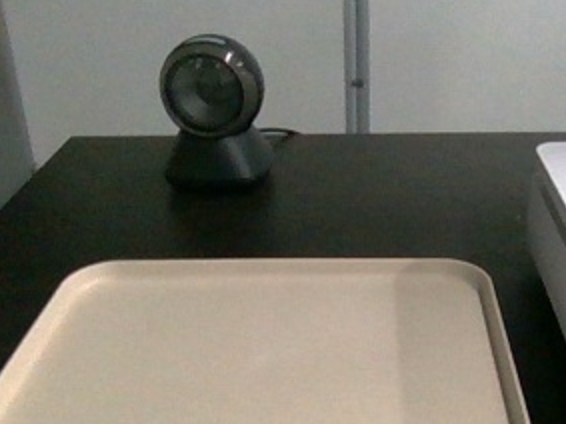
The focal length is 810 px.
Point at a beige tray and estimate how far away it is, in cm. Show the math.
Location: (227, 363)
Opposite edges: (4, 367), (512, 364)
Apparent size = sqrt((512 - 4)**2 + (367 - 364)**2) = 508 px
Real size ~ 30.4 cm
Distance = focal length * real size / apparent size = 810 * 30.4 / 508 = 48.5 cm
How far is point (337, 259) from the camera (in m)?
0.600
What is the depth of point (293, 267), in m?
0.598
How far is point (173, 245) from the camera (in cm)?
64.9
